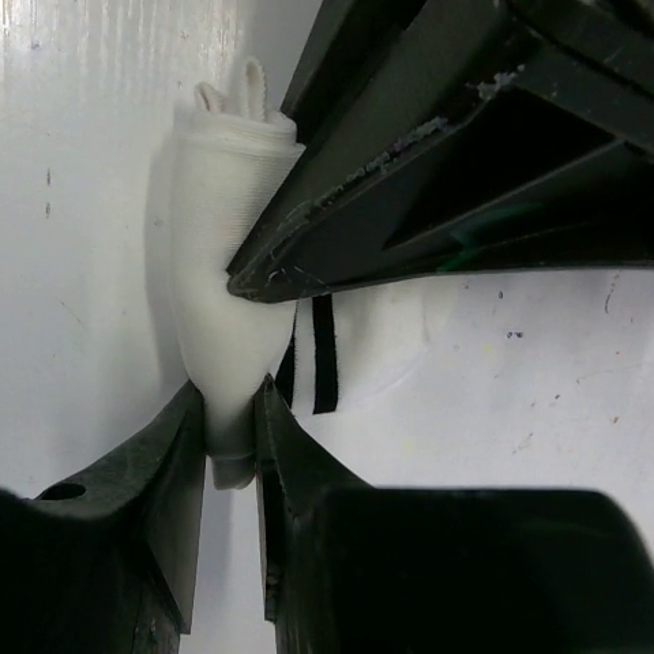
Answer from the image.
Query: If this shot were displayed mirrored, like a selfie preview, is the white sock at (220, 274) on the right or left of the striped cuff at (322, 354)?
A: right B: left
Result: A
Query: Making a two-panel strip of the white sock at (220, 274) and the striped cuff at (322, 354) arranged as they are in the photo, which panel goes on the right, the striped cuff at (322, 354) or the white sock at (220, 274)?
A: the striped cuff B: the white sock
Result: A
